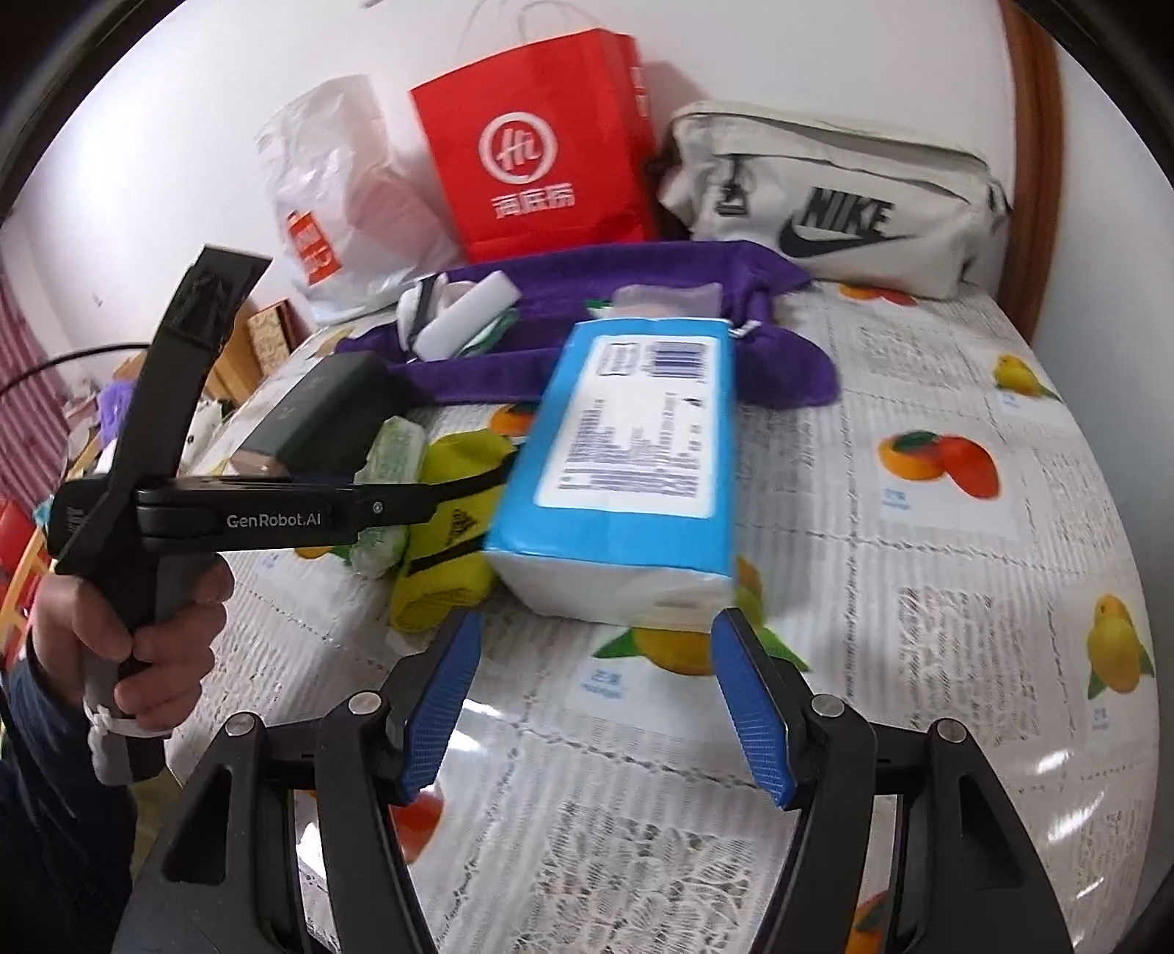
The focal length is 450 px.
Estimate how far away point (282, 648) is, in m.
0.202
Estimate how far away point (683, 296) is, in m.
0.328
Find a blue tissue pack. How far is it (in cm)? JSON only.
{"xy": [613, 521], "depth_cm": 15.2}
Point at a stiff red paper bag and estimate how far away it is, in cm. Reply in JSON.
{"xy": [540, 133], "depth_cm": 34.1}
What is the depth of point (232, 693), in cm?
18.4
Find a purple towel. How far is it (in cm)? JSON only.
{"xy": [780, 369], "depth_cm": 24.5}
